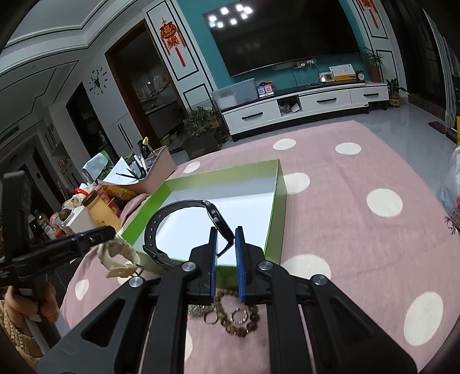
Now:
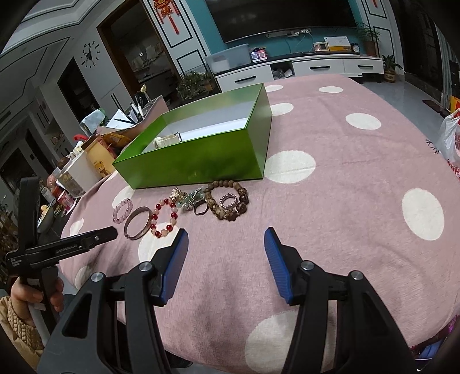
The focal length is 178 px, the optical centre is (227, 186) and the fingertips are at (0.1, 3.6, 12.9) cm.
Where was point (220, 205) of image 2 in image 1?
[230, 320]
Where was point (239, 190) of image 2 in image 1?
[250, 308]
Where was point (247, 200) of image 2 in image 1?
[258, 318]
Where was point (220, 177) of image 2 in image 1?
[230, 287]
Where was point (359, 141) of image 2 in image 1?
[379, 237]
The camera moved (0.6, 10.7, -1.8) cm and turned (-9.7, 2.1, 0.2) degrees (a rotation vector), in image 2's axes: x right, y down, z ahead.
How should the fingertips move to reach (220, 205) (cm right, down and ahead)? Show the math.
Match in image 1: (230, 320)
Lens distortion: too large to triangulate
Depth by eye ≈ 21.9 cm
Right of the camera = (x - centre x) · depth / focal length = (220 - 227) · 21.9 / 178 = -0.9 cm
Down from the camera = (y - centre y) · depth / focal length = (205 - 186) · 21.9 / 178 = 2.3 cm
From the fingertips = (right, down, depth) - fingertips = (-0.9, 2.3, 21.9) - (0.1, 3.6, 12.9) = (-1.0, -1.3, 9.0) cm
Between the fingers? no
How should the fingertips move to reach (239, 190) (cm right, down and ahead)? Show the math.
Match in image 1: (250, 308)
Lens distortion: too large to triangulate
Depth by eye ≈ 21.2 cm
Right of the camera = (x - centre x) · depth / focal length = (239 - 227) · 21.2 / 178 = 1.4 cm
Down from the camera = (y - centre y) · depth / focal length = (190 - 186) · 21.2 / 178 = 0.5 cm
From the fingertips = (right, down, depth) - fingertips = (1.4, 0.5, 21.2) - (0.1, 3.6, 12.9) = (1.3, -3.1, 8.3) cm
Between the fingers? no
